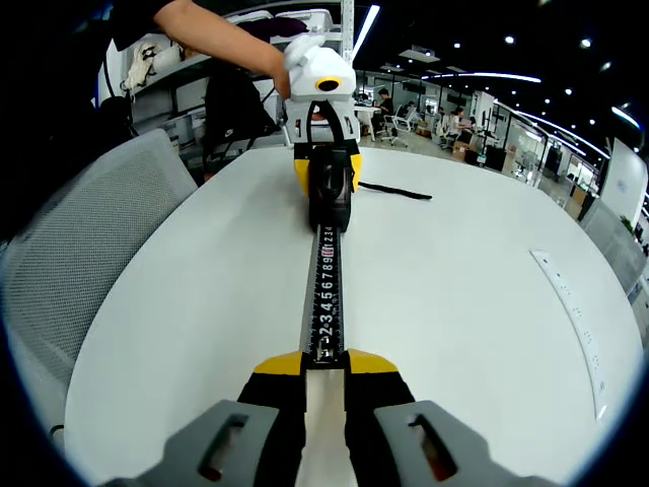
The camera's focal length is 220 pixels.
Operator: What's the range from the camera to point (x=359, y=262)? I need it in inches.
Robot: 8.2 inches.
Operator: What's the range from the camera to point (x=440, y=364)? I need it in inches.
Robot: 5.0 inches.
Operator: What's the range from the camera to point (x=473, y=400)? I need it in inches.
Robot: 3.9 inches.
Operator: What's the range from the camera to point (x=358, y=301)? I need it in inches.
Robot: 6.8 inches.
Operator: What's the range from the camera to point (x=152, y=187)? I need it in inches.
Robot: 10.3 inches.
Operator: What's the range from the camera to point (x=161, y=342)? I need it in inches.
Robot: 5.0 inches.
